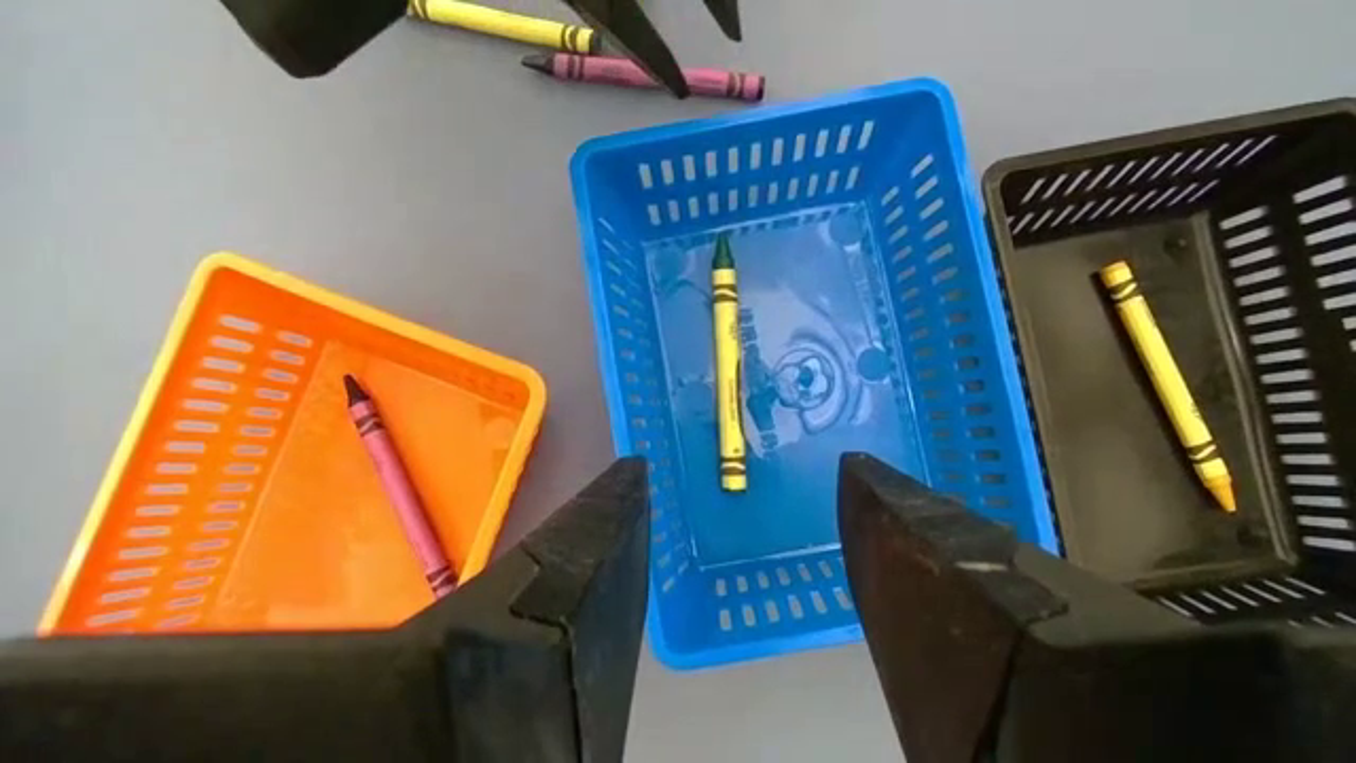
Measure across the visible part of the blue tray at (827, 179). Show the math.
Actual span ≈ 11.3 cm
Opposite edges: (610, 411), (1010, 336)
Apparent span = √((1010 − 610)² + (411 − 336)²) = 407 px
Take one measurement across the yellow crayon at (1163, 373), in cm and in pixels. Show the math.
Actual span ≈ 9.3 cm
Opposite edges: (1110, 265), (1232, 512)
Apparent span = √((1232 − 1110)² + (512 − 265)²) = 275 px
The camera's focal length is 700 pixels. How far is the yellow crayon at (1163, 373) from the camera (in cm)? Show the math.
Distance from the camera = focal length × actual span / apparent span = 700 × 9.3 / 275 = 23.7 cm
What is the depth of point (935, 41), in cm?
25.9
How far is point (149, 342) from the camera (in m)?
0.263
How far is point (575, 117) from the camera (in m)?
0.262
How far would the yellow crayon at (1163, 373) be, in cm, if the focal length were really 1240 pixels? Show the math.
Distance from the camera = focal length × actual span / apparent span = 1240 × 9.3 / 275 = 41.9 cm
